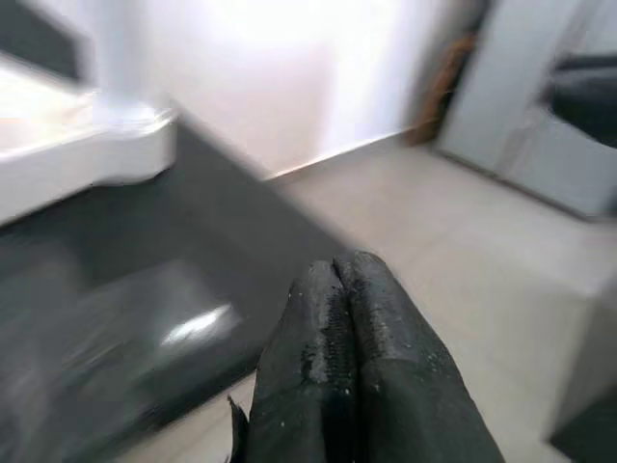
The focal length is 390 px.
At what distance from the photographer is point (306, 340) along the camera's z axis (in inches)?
2.57

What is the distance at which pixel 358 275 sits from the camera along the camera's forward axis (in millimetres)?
80

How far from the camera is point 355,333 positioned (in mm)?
68

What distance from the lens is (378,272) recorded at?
0.271ft

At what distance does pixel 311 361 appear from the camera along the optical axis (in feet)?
0.203

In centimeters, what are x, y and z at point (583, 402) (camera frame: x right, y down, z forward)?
(62.4, 39.6, 89.5)

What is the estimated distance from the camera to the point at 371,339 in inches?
2.51

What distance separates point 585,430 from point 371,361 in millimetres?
1081

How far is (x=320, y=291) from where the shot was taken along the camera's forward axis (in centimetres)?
7.6

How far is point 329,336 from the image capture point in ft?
0.216

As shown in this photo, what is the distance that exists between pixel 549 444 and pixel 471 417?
3.746ft

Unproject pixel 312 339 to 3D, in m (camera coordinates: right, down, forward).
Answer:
(0.000, 0.018, 0.065)

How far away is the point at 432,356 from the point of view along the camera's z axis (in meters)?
0.061

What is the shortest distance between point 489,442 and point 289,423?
0.028 metres

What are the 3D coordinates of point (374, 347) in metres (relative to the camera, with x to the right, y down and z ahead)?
(0.010, 0.019, 0.062)
